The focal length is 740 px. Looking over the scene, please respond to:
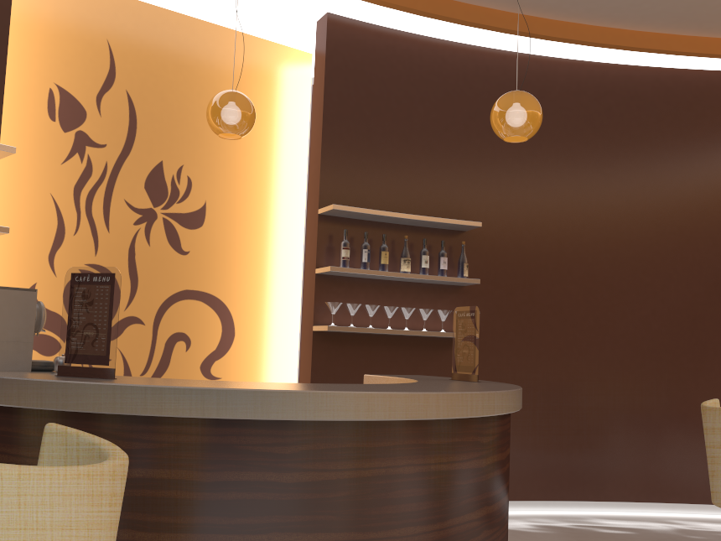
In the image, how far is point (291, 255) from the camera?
6249 mm

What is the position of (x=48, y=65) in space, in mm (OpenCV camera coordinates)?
(-2183, -1435, 5192)

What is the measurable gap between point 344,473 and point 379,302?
3.16 m

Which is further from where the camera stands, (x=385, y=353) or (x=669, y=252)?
(x=669, y=252)

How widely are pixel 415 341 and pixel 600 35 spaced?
2.97 m

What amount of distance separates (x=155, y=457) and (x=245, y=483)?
31 cm

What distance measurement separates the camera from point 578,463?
6073 millimetres

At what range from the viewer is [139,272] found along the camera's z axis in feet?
18.0

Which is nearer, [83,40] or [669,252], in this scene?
[83,40]

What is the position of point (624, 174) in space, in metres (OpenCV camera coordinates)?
(2.25, -0.81, 6.39)

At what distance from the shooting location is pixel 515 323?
6.08 metres

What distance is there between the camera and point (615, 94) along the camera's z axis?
6.45 metres

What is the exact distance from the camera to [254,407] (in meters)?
2.45

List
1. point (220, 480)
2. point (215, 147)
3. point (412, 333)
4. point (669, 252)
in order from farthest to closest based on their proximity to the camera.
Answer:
point (669, 252) > point (215, 147) > point (412, 333) > point (220, 480)

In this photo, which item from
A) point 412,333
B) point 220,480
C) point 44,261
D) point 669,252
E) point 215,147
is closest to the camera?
point 220,480

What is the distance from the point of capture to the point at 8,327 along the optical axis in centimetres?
298

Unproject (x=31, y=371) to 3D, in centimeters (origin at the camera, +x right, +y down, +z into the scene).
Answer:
(-137, 42, 307)

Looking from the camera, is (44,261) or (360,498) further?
(44,261)

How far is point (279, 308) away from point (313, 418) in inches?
145

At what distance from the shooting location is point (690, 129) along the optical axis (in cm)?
648

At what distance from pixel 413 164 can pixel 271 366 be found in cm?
199

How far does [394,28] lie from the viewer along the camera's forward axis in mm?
5951

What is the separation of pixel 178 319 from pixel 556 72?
12.3ft
